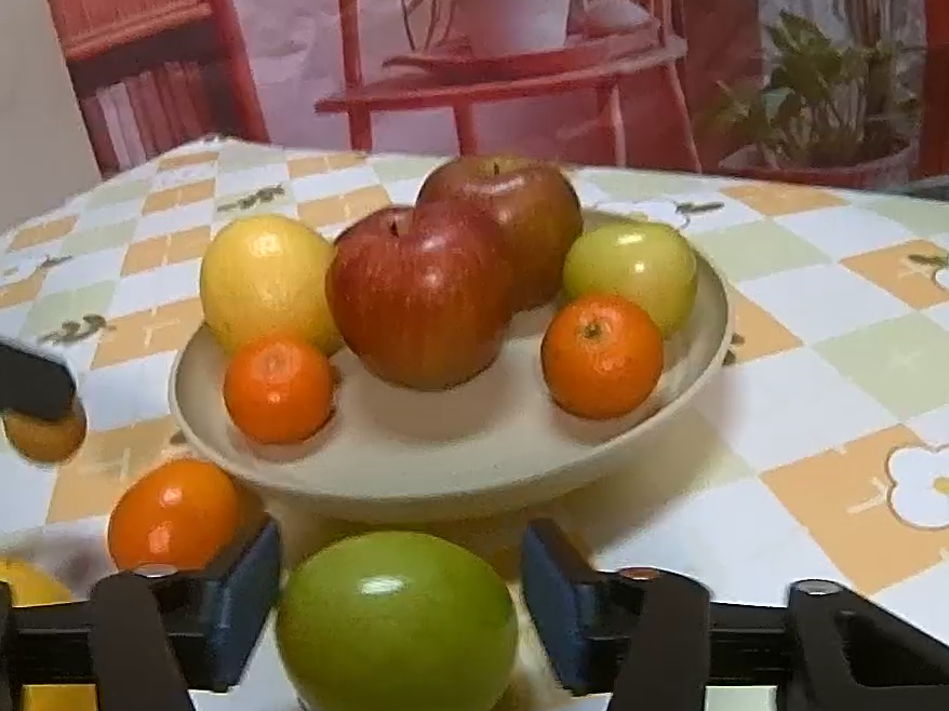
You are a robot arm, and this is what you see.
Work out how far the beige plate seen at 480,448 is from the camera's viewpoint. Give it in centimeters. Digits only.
24.5
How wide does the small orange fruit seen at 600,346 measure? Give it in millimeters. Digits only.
37
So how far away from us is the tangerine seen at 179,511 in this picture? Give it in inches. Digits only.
8.1
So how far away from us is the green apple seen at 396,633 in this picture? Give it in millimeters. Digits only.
128
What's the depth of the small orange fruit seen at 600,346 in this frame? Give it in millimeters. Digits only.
232
